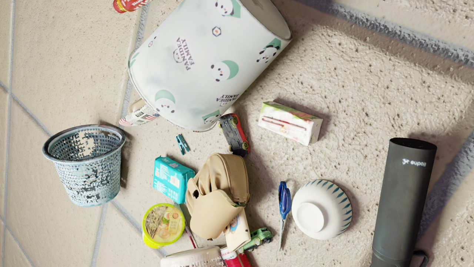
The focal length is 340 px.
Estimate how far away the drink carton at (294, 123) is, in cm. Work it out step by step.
Edge pixels: (260, 113), (319, 134)
Actual size ≈ 12.5 cm
Size in pixels = sqrt((319 - 260)^2 + (134 - 113)^2) = 63 px
Depth = focal length * actual size / size in pixels = 340 * 12.5 / 63 = 67.5 cm
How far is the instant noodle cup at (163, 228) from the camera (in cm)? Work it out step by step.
Edge pixels: (161, 202), (161, 247)
Actual size ≈ 12.2 cm
Size in pixels = 247 - 202 = 45 px
Depth = focal length * actual size / size in pixels = 340 * 12.2 / 45 = 92.2 cm
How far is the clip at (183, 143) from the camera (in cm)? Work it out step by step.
Edge pixels: (178, 134), (187, 152)
Actual size ≈ 5.3 cm
Size in pixels = sqrt((187 - 178)^2 + (152 - 134)^2) = 20 px
Depth = focal length * actual size / size in pixels = 340 * 5.3 / 20 = 90.1 cm
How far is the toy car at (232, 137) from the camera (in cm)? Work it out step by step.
Edge pixels: (225, 114), (244, 156)
Actual size ≈ 10.6 cm
Size in pixels = sqrt((244 - 225)^2 + (156 - 114)^2) = 46 px
Depth = focal length * actual size / size in pixels = 340 * 10.6 / 46 = 78.3 cm
